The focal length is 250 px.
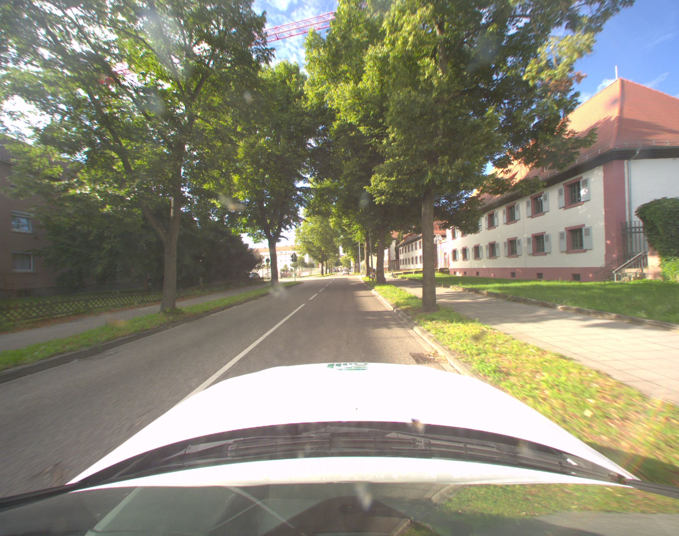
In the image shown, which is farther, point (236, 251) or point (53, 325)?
point (236, 251)

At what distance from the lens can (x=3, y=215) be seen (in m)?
16.8

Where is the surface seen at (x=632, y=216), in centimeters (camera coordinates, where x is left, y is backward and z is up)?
(-1576, -1390, 268)

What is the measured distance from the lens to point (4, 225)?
1679 cm

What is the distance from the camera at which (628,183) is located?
13957mm

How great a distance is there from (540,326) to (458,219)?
13.5 meters

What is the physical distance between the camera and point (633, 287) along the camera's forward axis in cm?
971

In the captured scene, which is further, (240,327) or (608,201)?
(608,201)

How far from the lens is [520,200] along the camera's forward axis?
846 inches

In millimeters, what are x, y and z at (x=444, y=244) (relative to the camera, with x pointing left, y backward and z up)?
(-15514, -39498, 3349)

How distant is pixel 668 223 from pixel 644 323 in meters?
11.5

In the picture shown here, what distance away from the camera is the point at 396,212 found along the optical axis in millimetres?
17264

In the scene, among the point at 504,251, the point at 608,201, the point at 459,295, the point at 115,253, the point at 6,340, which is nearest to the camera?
the point at 6,340

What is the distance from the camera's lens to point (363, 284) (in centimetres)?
2289

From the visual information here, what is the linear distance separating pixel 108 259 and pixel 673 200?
32.9 metres

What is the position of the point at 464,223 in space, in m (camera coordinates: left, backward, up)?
(-7.39, -15.65, 2.62)

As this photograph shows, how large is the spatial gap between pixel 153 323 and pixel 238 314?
254cm

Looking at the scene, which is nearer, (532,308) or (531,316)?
(531,316)

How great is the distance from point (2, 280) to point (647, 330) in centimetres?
3032

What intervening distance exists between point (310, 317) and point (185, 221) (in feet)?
50.2

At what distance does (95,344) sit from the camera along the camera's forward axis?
17.9 feet

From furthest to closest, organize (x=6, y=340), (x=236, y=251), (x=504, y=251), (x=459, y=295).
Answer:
(x=236, y=251) > (x=504, y=251) > (x=459, y=295) > (x=6, y=340)

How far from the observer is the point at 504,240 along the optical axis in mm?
23876
